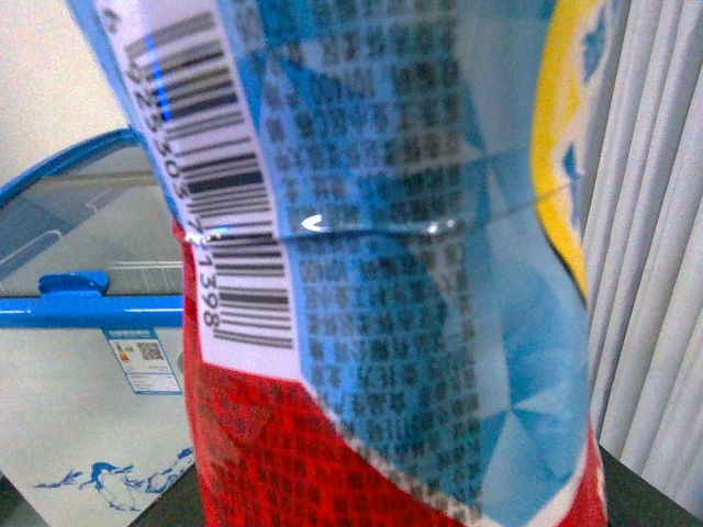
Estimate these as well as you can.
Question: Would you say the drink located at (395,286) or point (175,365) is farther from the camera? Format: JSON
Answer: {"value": "point (175,365)"}

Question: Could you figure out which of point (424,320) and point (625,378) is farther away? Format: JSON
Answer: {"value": "point (625,378)"}

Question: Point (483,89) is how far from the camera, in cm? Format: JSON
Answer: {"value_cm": 5.9}

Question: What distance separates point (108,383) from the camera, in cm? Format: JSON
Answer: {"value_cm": 54.5}

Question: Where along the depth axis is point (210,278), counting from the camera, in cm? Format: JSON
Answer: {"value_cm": 6.4}

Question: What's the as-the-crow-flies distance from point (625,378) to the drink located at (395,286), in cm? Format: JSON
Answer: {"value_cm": 57.0}

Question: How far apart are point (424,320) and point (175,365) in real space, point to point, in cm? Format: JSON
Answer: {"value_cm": 52.0}

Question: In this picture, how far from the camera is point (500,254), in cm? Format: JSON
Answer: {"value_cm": 6.4}

